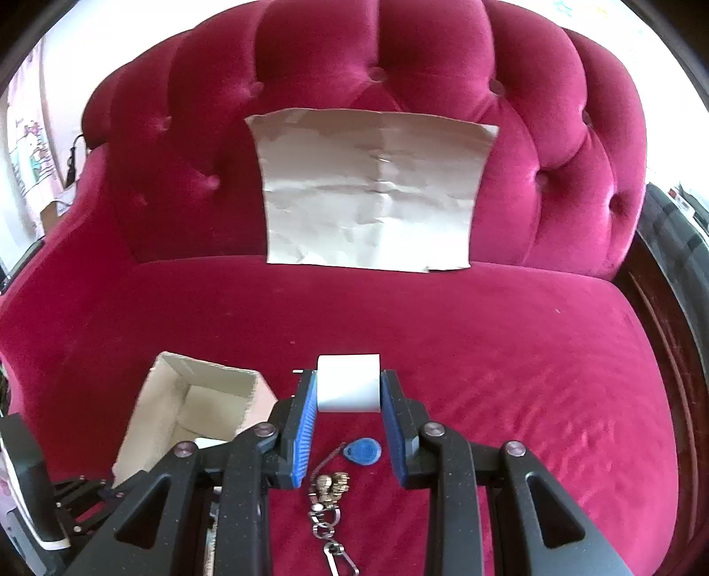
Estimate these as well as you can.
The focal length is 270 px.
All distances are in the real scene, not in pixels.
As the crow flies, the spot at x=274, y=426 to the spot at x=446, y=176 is 35.6 centimetres.
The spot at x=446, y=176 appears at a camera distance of 31.9 centimetres.
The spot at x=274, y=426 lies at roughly 7.8 centimetres from the camera.
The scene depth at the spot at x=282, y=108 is 30.4 centimetres.
